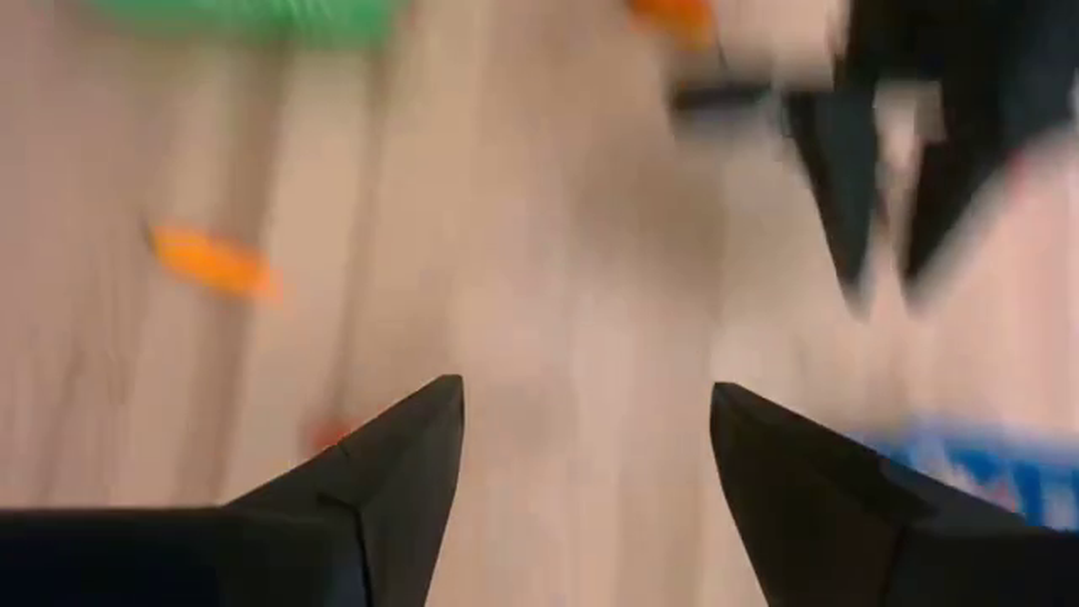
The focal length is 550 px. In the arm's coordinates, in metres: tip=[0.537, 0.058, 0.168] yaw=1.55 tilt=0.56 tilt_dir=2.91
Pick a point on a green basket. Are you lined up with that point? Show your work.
Green basket: pixel (368, 26)
Going straight down, the gripper lands at: (521, 404)
Error right in the image ≈ -0.079 m
Error up in the image ≈ 0.178 m
Image right, in the arm's axes = (cos(yaw), sin(yaw)) = (cos(1.55), sin(1.55)) = (0.021, 1.000)
Image up, in the arm's axes = (-sin(yaw), cos(yaw)) = (-1.000, 0.021)
Move = error right × image right + error up × image up = -0.079 × (0.021, 1.000) + 0.178 × (-1.000, 0.021) = (-0.180, -0.075) m
Target = tip + move = (0.537, 0.058) + (-0.180, -0.075) = (0.357, -0.017) m
Distance to move = √((-0.180)² + (-0.075)²) = 0.195 m
Lined up (within 0.02 m)? 0.195 ≥ 0.02, so no
